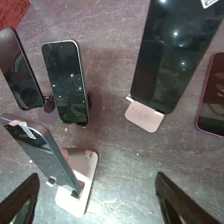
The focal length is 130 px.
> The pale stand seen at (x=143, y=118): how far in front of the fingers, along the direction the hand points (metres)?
About 0.152 m.
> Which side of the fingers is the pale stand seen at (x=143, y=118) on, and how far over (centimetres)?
Right by 9.2 cm.
